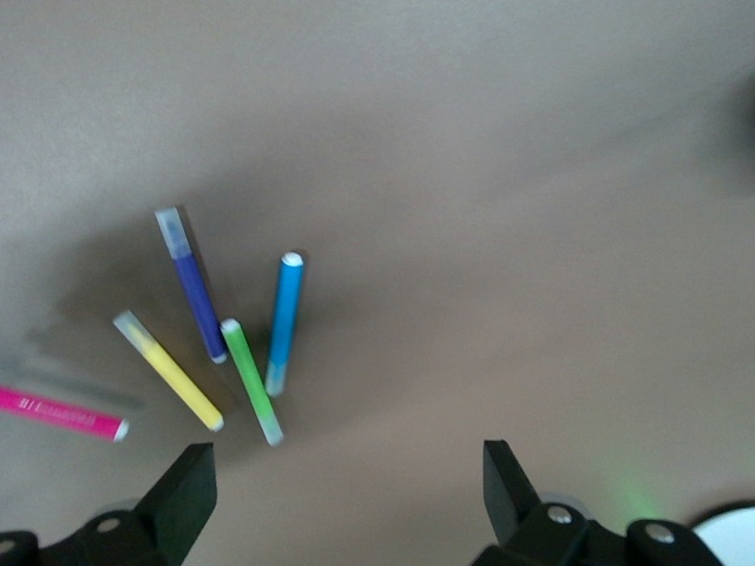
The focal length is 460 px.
Poking the blue marker located at (169, 218) so it drifts away from the pink marker located at (35, 407): left or right side, as the camera sees it?
=> left
To check whether a tray fits between them, you run a ruler from the blue marker located at (169, 218) toward the pink marker located at (35, 407). Which way in the picture does it point, left or right?
=> left
If the photo were a map with north at the top, would the blue marker located at (169, 218) be south of the pink marker located at (35, 407)?
=> no
Would a line sliding down from the top of the photo reach the pink marker located at (35, 407) before the blue marker located at (169, 218)?
=> no
